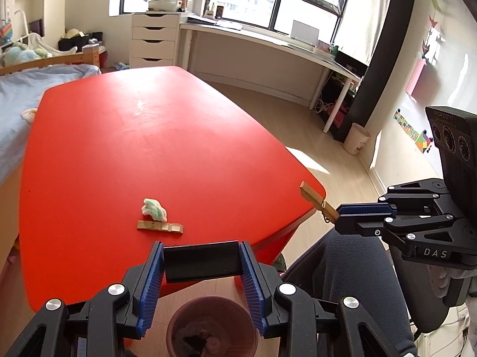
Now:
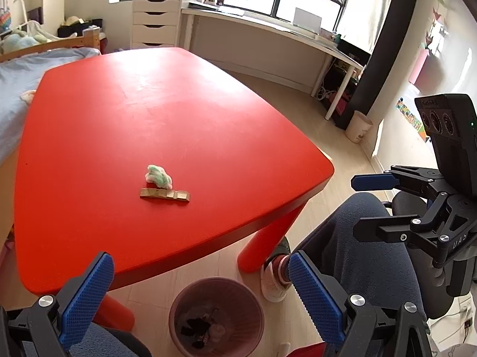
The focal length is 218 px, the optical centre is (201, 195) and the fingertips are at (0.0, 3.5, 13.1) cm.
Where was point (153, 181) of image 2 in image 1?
[149, 214]
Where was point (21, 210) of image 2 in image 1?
[25, 236]
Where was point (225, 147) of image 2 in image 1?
[219, 177]
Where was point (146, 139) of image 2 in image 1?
[143, 169]
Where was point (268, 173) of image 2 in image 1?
[259, 203]
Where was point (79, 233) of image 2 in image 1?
[81, 261]
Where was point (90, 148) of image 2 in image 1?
[90, 178]
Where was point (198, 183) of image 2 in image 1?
[191, 215]
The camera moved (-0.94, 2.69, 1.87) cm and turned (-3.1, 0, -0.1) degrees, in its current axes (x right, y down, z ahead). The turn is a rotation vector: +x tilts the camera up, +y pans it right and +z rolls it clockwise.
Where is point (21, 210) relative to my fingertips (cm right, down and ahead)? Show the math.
In image 1: (25, 236)
Lens distortion: too large to triangulate
Estimated depth ≈ 21.0 cm
Right of the camera ≈ -23.4 cm
Down from the camera ≈ 2.0 cm
From the fingertips = (right, down, depth) - fingertips = (-23.4, 2.0, 21.0) - (0.0, 3.5, 13.1) = (-23.4, -1.5, 7.9) cm
Would closing now pinch that exact spot? no
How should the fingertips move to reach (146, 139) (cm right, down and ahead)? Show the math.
In image 1: (143, 169)
Lens distortion: too large to triangulate
Estimated depth ≈ 32.2 cm
Right of the camera ≈ -8.5 cm
Down from the camera ≈ -8.7 cm
From the fingertips = (right, down, depth) - fingertips = (-8.5, -8.7, 32.2) - (0.0, 3.5, 13.1) = (-8.5, -12.2, 19.1) cm
Would closing now pinch that exact spot? no
